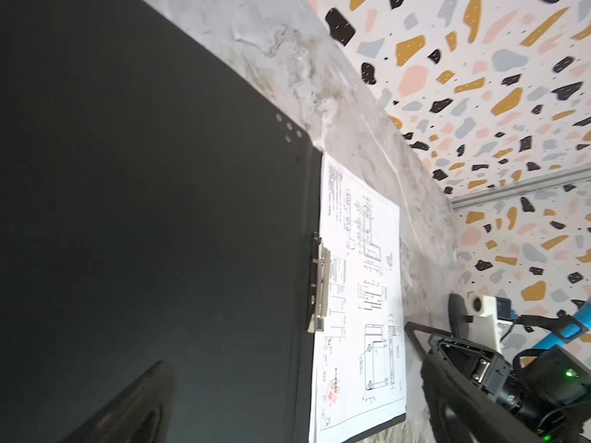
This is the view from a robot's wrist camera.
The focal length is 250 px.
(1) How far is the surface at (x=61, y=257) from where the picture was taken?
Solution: approx. 12.8 cm
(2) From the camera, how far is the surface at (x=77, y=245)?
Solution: approx. 13.3 cm
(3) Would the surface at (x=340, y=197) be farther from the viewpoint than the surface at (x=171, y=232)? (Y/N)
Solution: Y
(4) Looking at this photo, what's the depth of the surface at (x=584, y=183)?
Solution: approx. 64.0 cm
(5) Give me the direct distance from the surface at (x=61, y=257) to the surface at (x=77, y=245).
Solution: approx. 0.8 cm
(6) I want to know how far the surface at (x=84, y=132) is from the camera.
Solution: approx. 14.5 cm
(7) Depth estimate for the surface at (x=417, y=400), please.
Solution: approx. 39.1 cm
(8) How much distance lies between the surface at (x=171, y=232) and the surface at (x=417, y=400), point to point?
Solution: approx. 45.0 cm
